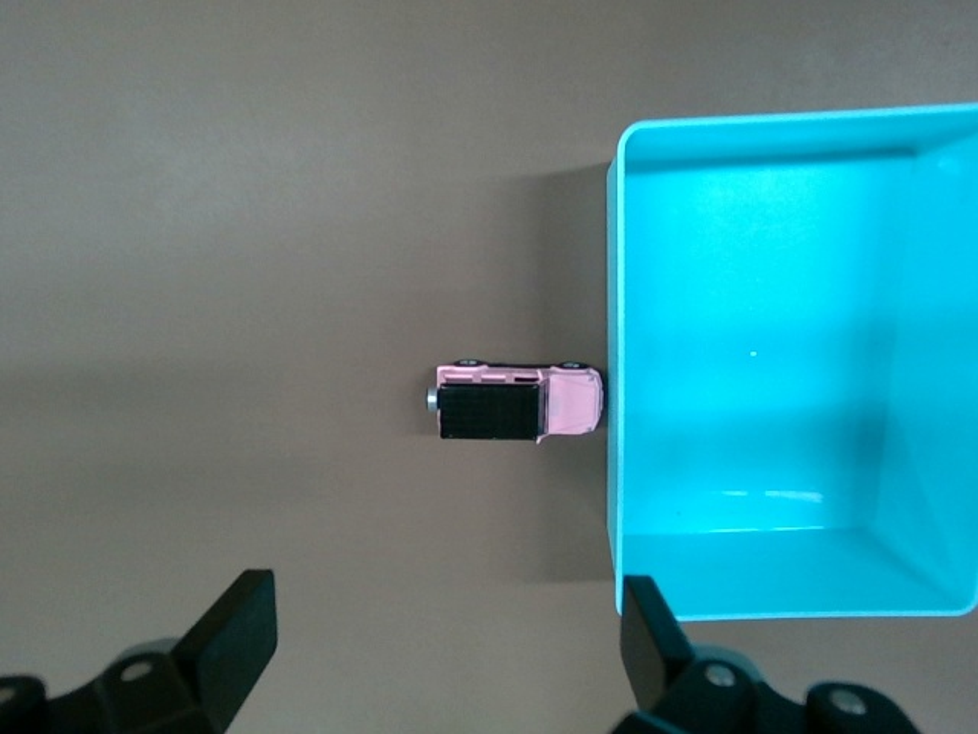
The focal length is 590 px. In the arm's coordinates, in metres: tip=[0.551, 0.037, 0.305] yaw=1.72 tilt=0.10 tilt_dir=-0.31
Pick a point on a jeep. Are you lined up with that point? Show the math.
Jeep: pixel (512, 404)
Where the gripper would land: (490, 374)
Gap right in the image ~ 0.016 m
Gap up in the image ~ -0.019 m
Image right, in the arm's axes = (cos(yaw), sin(yaw)) = (cos(1.72), sin(1.72)) = (-0.149, 0.989)
Image up, in the arm's axes = (-sin(yaw), cos(yaw)) = (-0.989, -0.149)
Move = gap right * image right + gap up * image up = 0.016 * (-0.149, 0.989) + (-0.019) * (-0.989, -0.149) = (0.016, 0.019) m
Target = tip + move = (0.551, 0.037) + (0.016, 0.019) = (0.567, 0.056) m
Length of the move = sqrt(0.016**2 + 0.019**2) = 0.025 m
Lined up (within 0.02 m)? 0.025 >= 0.02, so no
